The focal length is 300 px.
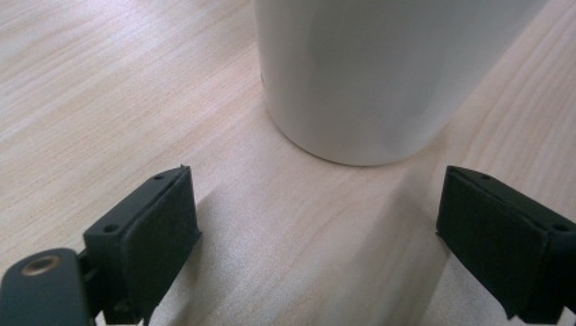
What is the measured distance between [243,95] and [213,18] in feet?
0.187

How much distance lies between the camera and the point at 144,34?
14.8 cm

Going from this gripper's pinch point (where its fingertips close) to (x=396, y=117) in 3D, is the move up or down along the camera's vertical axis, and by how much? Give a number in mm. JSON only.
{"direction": "up", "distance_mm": 21}

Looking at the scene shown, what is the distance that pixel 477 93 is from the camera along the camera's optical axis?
0.131 m

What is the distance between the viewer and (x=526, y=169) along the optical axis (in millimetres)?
112

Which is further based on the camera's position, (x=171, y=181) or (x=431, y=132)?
(x=431, y=132)

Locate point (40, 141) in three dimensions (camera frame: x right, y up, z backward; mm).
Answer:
(-99, 8, -116)

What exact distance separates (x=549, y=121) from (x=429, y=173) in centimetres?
6.2

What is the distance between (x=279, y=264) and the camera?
9.5 cm

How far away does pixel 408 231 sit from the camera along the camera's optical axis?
100 mm

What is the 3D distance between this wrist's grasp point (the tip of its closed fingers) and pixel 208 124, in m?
0.049

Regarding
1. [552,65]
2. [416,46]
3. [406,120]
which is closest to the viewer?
[416,46]

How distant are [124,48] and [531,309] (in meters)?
0.177

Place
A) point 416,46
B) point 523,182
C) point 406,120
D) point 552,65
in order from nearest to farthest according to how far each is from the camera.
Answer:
1. point 416,46
2. point 406,120
3. point 523,182
4. point 552,65

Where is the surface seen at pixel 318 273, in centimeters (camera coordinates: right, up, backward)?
(1.0, -3.5, -9.3)

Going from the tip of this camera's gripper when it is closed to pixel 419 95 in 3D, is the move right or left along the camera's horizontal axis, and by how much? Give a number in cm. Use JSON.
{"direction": "right", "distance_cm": 2.5}

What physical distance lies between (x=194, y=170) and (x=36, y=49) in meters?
0.109

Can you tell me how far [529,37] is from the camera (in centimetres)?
14.9

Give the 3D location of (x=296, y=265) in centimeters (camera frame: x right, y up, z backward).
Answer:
(0.3, -3.3, -9.5)

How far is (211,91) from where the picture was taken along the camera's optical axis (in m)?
0.129

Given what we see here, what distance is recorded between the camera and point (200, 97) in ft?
0.419

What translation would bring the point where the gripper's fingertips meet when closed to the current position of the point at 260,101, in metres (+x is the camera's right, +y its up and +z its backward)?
(-0.022, 0.034, -0.014)

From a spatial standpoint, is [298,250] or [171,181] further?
[298,250]

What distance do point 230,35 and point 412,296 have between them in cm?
13.7

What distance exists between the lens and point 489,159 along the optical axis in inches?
4.49

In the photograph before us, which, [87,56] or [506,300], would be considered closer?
[506,300]
